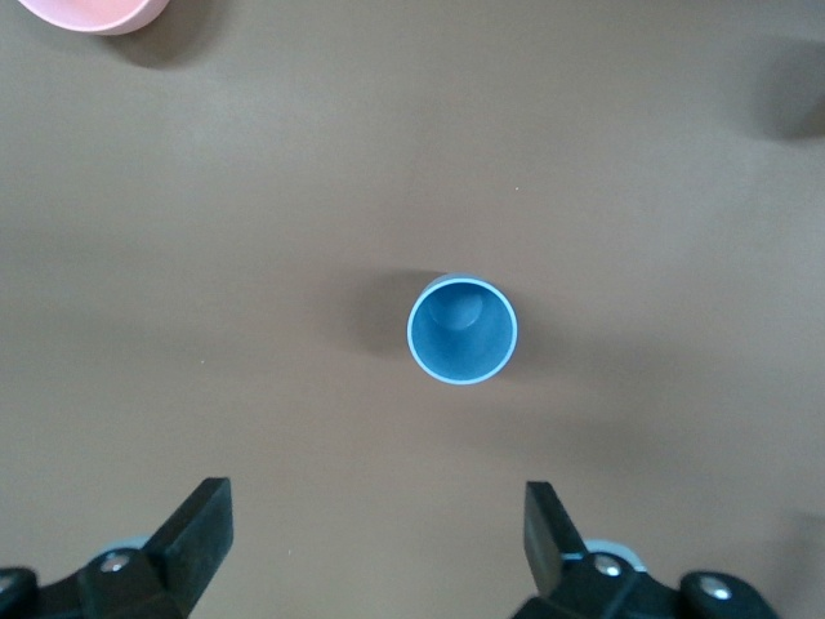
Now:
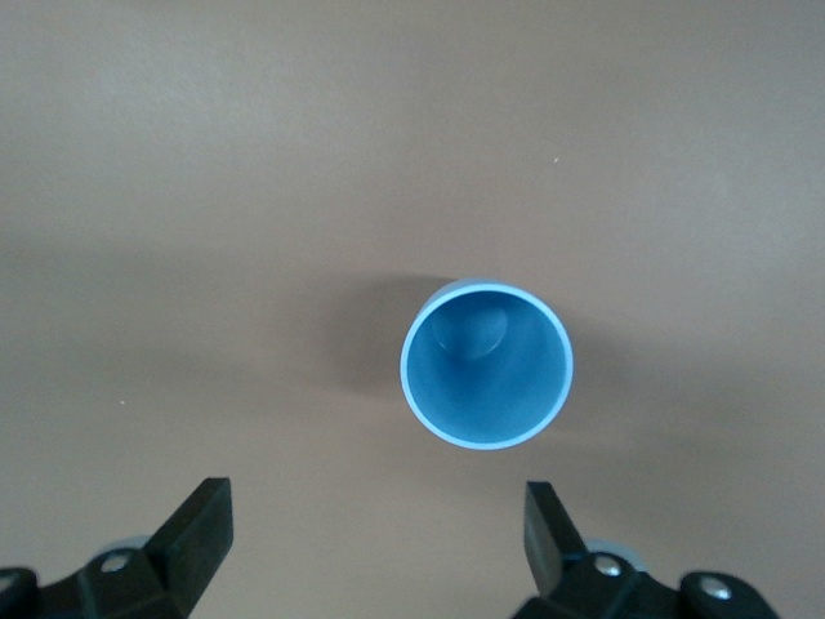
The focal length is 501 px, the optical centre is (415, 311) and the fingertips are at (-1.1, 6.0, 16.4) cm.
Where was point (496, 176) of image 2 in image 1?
[475, 199]
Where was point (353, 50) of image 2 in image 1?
[373, 110]
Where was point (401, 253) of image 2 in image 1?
[406, 253]
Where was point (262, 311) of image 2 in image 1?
[305, 294]
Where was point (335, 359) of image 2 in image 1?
[358, 330]
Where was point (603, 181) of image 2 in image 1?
[551, 204]
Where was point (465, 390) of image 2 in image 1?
[451, 351]
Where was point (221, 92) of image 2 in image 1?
[278, 139]
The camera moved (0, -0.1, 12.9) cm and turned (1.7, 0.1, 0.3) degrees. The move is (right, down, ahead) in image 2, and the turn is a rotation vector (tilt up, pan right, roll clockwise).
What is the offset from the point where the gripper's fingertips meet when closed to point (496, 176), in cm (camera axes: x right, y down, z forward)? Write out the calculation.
In image 1: (475, 199)
Lens distortion: small
Corrected for the turn = (475, 199) rotated by (-1.7, -0.1, -0.3) degrees = (473, 214)
Parallax in y = 214 - 176 = 38 px
Pixels from centre = 214 - 311 = -97 px
Depth = (focal length * move down - pixels from centre * move ahead) / parallax = (501 * (-0.1) - (-97) * 12.9) / 38 = (-50.1 - (-1251.3)) / 38 = 1201.2 / 38 = 31.6 cm
Right of the camera = (x - centre x) * depth / focal length = (496 - 415) * 31.6 / 501 = 5.1 cm
Down from the camera = (y - centre y) * depth / focal length = (176 - 311) * 31.6 / 501 = -8.5 cm
From the fingertips = (right, down, depth) - fingertips = (5.1, -8.5, 31.6) - (-1.1, 6.0, 16.4) = (6.2, -14.5, 15.2) cm
Between the fingers? no
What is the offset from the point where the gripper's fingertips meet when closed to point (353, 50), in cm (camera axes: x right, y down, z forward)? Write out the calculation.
In image 1: (373, 110)
Lens distortion: small
Corrected for the turn = (373, 110) rotated by (-1.7, -0.1, -0.3) degrees = (372, 127)
Parallax in y = 127 - 50 = 77 px
Pixels from centre = 127 - 311 = -184 px
Depth = (focal length * move down - pixels from centre * move ahead) / parallax = (501 * (-0.1) - (-184) * 12.9) / 77 = (-50.1 - (-2373.6)) / 77 = 2323.5 / 77 = 30.2 cm
Right of the camera = (x - centre x) * depth / focal length = (353 - 415) * 30.2 / 501 = -3.7 cm
Down from the camera = (y - centre y) * depth / focal length = (50 - 311) * 30.2 / 501 = -15.7 cm
From the fingertips = (right, down, depth) - fingertips = (-3.7, -15.7, 30.2) - (-1.1, 6.0, 16.4) = (-2.6, -21.7, 13.8) cm
Between the fingers? no
